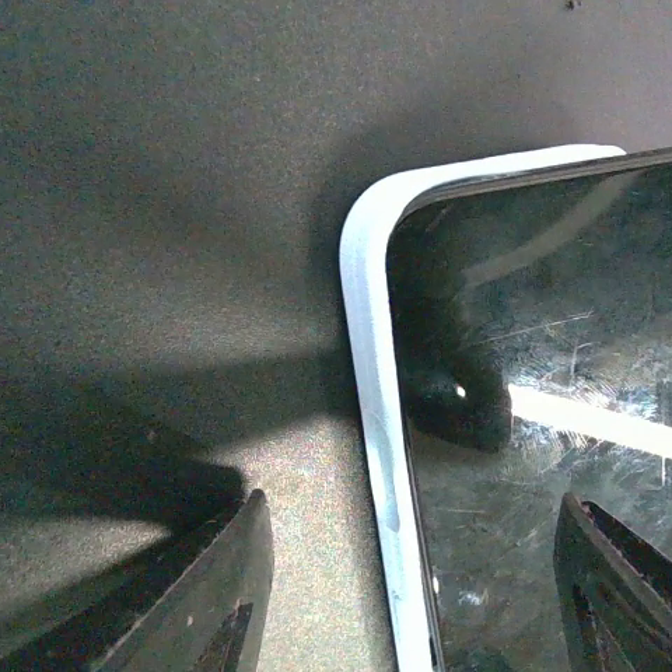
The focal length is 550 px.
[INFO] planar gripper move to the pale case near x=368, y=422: left 0.8 cm, then up 1.3 cm
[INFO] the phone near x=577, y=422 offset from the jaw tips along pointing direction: 1.9 cm
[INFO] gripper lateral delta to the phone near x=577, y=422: right 3.2 cm
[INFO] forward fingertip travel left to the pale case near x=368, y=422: 1.4 cm
